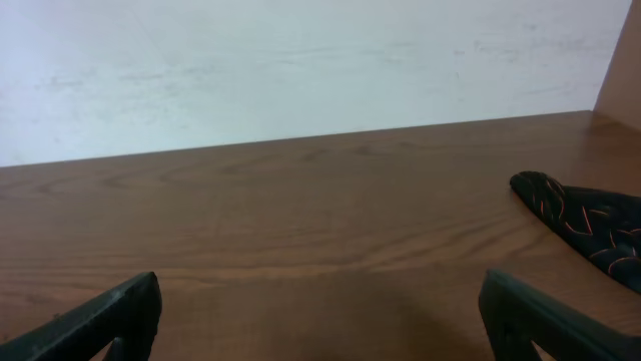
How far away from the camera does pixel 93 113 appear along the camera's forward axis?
57.7 cm

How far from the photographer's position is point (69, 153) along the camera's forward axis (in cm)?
61.5

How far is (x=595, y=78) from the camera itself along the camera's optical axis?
592mm

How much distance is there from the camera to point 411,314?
278mm

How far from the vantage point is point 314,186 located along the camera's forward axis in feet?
1.54

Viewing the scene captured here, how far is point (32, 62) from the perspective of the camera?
53.1 centimetres

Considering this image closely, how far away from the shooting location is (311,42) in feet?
1.76

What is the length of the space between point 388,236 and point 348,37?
1.127ft

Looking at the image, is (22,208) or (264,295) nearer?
(264,295)

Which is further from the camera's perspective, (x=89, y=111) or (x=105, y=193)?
(x=89, y=111)

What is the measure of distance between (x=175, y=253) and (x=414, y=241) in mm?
268

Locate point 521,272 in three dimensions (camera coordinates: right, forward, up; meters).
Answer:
(0.193, 0.306, -0.088)

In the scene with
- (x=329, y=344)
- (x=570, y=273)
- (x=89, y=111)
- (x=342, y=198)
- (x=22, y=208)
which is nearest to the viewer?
(x=329, y=344)

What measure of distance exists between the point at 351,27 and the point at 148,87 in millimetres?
359

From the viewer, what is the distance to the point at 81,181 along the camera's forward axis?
54.6cm

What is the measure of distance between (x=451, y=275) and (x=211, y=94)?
473mm

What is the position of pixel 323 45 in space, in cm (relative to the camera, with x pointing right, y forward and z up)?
(0.9, 53.9, 22.1)

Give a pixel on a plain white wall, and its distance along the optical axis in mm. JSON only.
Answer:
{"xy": [299, 60], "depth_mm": 549}
